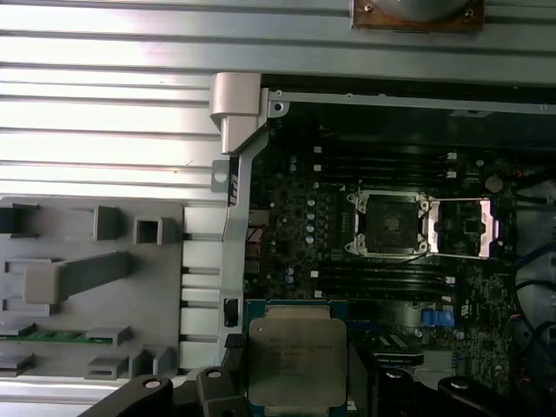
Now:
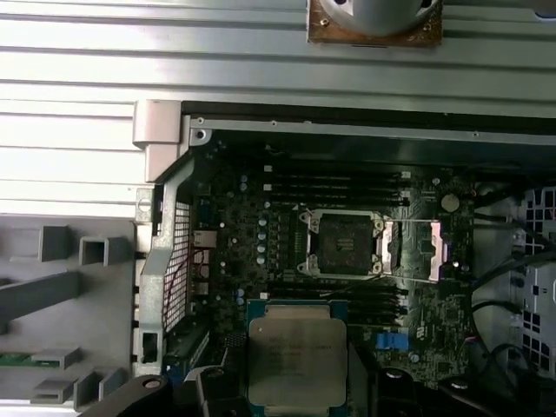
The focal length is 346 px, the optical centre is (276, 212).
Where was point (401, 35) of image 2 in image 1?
[443, 21]
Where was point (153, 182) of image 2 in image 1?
[229, 154]
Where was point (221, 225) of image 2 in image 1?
[272, 205]
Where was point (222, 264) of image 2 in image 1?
[273, 243]
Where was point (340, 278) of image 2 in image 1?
[387, 257]
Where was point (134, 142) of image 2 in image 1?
[212, 114]
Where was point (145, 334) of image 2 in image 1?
[226, 301]
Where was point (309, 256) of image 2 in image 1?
[357, 236]
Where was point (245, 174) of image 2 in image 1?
[294, 155]
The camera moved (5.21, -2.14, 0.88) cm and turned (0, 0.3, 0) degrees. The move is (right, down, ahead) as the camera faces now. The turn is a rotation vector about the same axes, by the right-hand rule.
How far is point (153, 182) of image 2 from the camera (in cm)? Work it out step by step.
Same point in image 1: (229, 154)
Lens distortion: small
With the camera's turn undone = (229, 154) rotated by (0, -0.3, 0) degrees = (227, 154)
Shift in x = 227 − 153 = 74 px
Pixels from centre = 227 − 276 = -49 px
Depth = (focal length × move right − pixels from centre × move ahead) ÷ shift = (346 × 5.21 − (-49) × 0.88) ÷ 74 = (1802.66 − (-43.12)) ÷ 74 = 1845.78 ÷ 74 = 24.9 cm
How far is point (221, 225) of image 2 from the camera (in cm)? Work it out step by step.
Same point in image 1: (272, 205)
Lens distortion: small
With the camera's turn undone = (272, 205) rotated by (0, -0.3, 0) degrees = (270, 205)
Shift in x = 270 − 221 = 49 px
Pixels from centre = 270 − 276 = -6 px
Depth = (focal length × move right − pixels from centre × move ahead) ÷ shift = (346 × 5.21 − (-6) × 0.88) ÷ 49 = (1802.66 − (-5.28)) ÷ 49 = 1807.94 ÷ 49 = 36.9 cm
